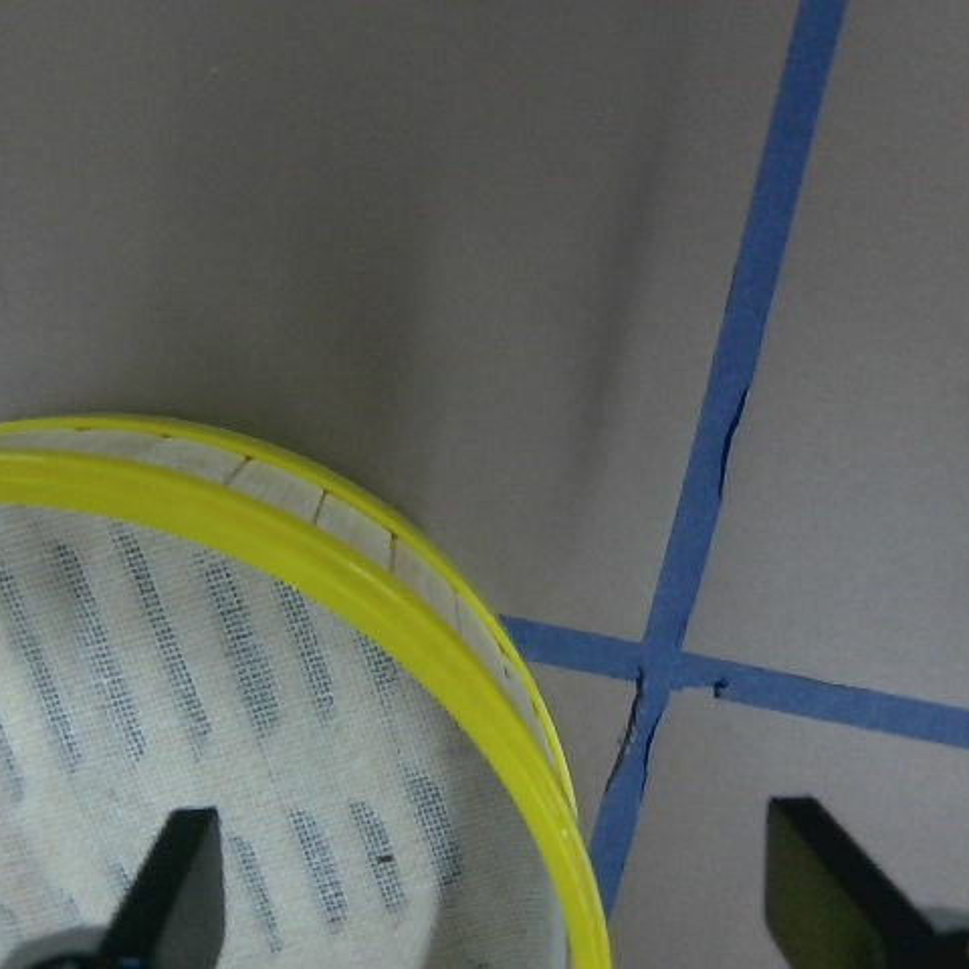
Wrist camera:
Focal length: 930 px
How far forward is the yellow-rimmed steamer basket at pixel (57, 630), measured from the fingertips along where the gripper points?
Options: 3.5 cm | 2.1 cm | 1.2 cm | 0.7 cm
3.5 cm
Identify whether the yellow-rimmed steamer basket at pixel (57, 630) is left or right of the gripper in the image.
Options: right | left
left
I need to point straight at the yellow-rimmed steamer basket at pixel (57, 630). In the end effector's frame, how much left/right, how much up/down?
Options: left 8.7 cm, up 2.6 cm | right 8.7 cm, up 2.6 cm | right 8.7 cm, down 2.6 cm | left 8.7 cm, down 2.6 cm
left 8.7 cm, up 2.6 cm
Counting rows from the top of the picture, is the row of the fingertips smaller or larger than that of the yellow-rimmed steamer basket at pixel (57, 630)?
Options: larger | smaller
larger
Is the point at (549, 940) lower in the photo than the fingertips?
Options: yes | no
yes
